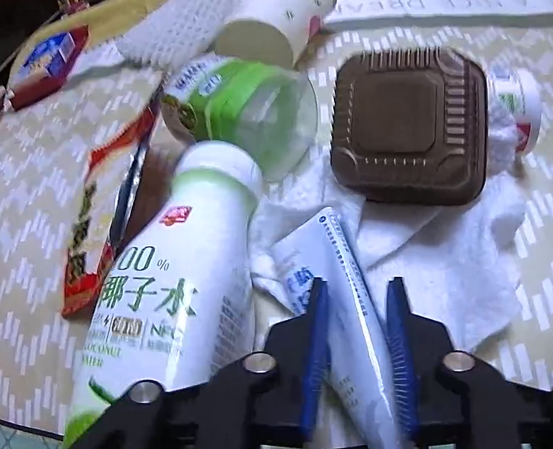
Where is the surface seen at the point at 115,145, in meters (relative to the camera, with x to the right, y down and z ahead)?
(-0.095, -0.043, 0.200)

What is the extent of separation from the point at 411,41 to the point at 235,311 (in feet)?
0.78

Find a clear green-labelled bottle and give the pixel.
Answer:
(234, 112)

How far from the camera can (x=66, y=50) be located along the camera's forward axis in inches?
12.42

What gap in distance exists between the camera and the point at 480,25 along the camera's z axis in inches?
9.91

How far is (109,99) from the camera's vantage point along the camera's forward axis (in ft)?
0.89

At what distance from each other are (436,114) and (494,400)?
11.2 centimetres

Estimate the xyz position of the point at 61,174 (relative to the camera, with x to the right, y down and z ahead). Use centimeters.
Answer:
(-15.5, -3.2, 23.4)

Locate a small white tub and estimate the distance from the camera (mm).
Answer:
(517, 106), 140 mm

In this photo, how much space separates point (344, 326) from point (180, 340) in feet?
0.16

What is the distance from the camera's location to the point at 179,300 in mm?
109

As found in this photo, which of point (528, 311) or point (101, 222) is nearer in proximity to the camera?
point (528, 311)

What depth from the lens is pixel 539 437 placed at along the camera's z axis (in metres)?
0.05

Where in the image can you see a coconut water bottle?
[161,306]

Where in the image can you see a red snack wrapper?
(94, 227)

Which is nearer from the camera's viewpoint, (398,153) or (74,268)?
(398,153)

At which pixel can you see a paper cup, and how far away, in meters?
(277,14), 0.200 meters

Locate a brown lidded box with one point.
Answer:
[410, 130]

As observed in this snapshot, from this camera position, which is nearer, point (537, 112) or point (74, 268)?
point (537, 112)

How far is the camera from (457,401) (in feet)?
0.21

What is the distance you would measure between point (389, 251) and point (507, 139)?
7.5cm

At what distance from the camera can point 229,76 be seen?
0.559 ft

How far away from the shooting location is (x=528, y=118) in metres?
0.14
